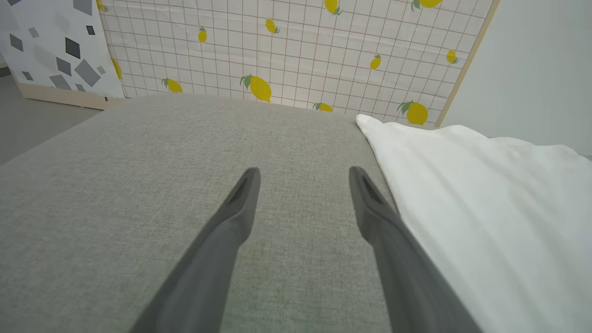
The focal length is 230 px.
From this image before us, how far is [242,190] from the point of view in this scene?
9.3 cm

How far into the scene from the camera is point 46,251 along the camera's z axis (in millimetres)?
129

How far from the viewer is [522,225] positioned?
17.7cm

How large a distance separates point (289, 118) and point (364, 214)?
0.782 ft

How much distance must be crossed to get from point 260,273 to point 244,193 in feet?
0.215

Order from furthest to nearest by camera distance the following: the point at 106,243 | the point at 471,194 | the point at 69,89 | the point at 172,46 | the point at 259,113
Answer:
the point at 69,89 > the point at 172,46 > the point at 259,113 > the point at 471,194 > the point at 106,243

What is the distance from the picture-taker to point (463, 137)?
29.6 cm

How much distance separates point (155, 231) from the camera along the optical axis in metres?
0.146

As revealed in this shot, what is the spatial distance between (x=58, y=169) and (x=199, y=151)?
12.2 centimetres

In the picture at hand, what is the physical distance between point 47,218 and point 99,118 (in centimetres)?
18.6

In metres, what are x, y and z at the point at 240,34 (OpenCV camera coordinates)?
(-0.183, -0.408, 0.745)

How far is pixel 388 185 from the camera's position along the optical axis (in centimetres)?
20.3

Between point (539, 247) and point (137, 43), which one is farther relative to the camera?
point (137, 43)

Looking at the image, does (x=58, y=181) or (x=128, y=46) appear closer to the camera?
(x=58, y=181)

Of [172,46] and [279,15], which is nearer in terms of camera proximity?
[279,15]

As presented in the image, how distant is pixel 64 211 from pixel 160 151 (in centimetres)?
8.4

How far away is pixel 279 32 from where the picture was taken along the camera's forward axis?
2.392ft

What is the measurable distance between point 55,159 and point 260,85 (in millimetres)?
696

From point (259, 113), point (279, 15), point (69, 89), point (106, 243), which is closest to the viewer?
point (106, 243)

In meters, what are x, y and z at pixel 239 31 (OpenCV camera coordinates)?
(-0.183, -0.417, 0.739)

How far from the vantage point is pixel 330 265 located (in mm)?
137

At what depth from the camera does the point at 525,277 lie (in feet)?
0.458

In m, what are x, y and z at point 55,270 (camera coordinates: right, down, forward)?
(-0.138, 0.066, 0.121)
